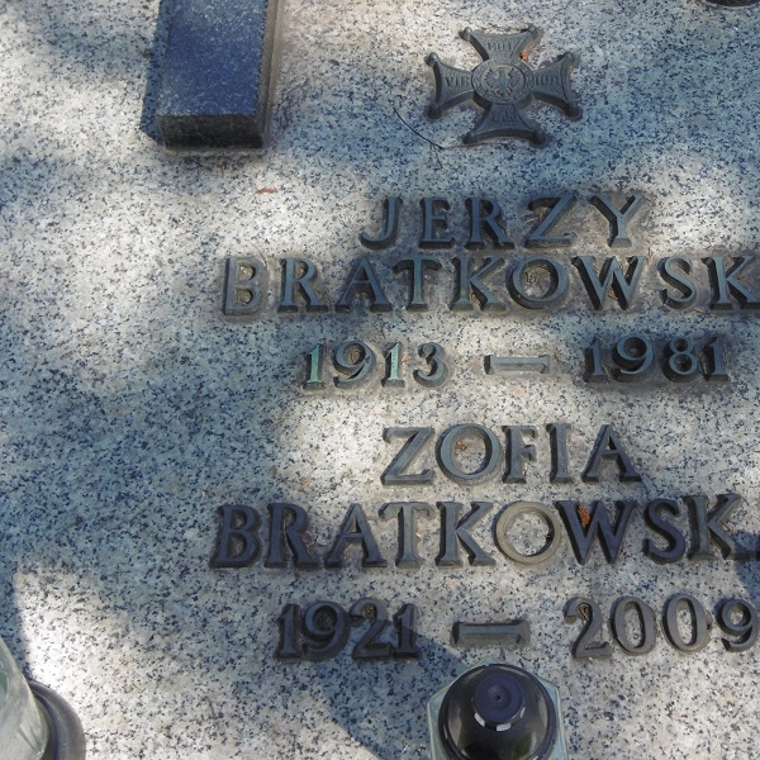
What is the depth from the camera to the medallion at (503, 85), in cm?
110.2
